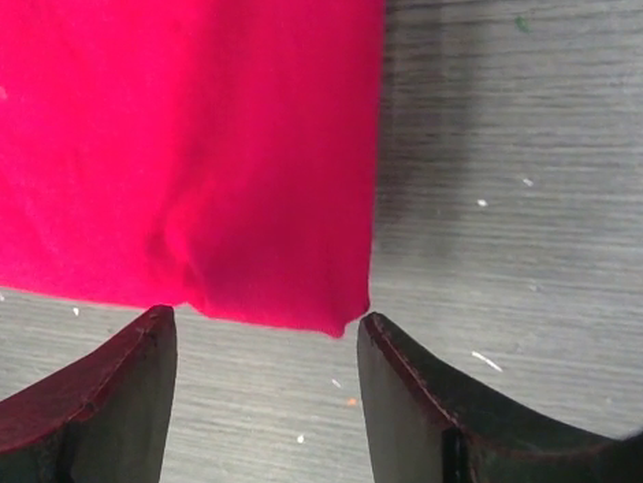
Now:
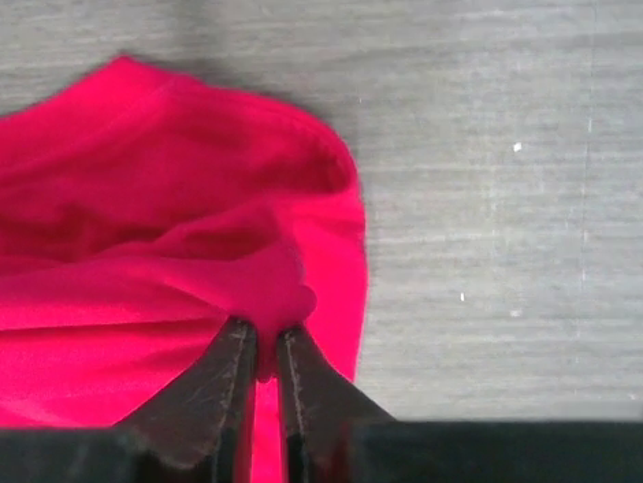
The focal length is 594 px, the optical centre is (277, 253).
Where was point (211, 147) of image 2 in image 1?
out of view
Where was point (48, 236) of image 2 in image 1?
out of view
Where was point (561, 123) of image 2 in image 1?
out of view
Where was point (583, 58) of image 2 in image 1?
out of view
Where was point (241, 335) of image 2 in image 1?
on the gripper
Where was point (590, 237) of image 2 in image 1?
out of view
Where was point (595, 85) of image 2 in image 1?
out of view
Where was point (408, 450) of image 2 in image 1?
on the gripper
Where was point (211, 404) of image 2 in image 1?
on the gripper
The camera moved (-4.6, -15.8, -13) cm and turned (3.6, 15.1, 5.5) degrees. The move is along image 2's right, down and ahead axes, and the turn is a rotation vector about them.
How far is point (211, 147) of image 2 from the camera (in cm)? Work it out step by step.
Same point in image 1: out of view, so can't triangulate
Depth ≈ 18.9 cm
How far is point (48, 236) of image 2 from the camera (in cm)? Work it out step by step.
Same point in image 1: out of view, so can't triangulate
Depth ≈ 20.4 cm
